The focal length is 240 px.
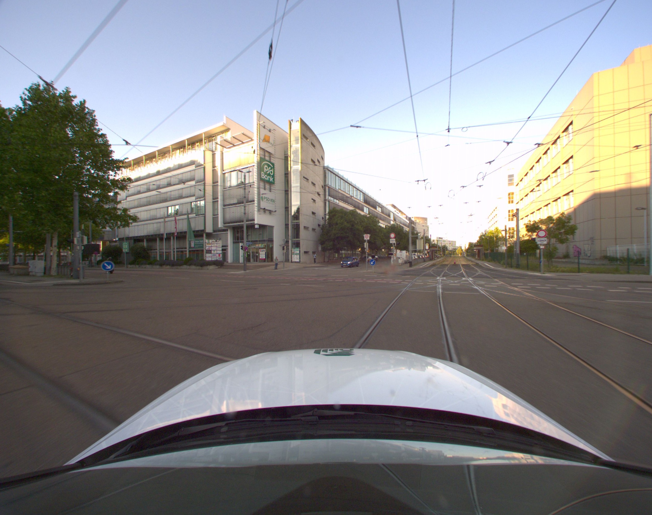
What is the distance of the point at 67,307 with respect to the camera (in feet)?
27.9

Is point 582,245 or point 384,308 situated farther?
point 582,245

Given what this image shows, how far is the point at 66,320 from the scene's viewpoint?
668 centimetres

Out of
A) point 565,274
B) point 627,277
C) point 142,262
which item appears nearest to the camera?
point 627,277

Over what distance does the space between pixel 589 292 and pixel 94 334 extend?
16294 mm

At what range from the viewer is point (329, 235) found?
44.1 m

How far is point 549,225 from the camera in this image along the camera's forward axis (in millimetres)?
22371

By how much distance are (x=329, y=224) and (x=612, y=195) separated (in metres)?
37.3

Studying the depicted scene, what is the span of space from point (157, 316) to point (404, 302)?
7.60 m

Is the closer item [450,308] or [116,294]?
[450,308]

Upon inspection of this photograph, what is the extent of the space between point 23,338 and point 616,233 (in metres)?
44.2

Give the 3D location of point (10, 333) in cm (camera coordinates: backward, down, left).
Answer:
(-547, 172, 717)

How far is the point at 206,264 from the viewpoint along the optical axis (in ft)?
112

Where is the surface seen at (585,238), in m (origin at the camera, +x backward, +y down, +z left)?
(-30.20, -2.15, -31.59)

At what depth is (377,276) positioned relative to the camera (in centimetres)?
1984

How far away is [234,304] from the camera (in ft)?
28.0

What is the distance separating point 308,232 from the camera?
144ft

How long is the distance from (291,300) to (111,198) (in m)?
22.8

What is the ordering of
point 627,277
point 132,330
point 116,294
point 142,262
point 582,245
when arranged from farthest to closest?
point 142,262
point 582,245
point 627,277
point 116,294
point 132,330

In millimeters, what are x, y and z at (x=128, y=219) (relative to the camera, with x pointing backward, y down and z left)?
(-23784, -3504, 19657)

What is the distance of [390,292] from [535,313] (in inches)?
202

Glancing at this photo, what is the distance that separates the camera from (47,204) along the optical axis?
59.5 ft

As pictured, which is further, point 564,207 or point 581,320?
point 564,207
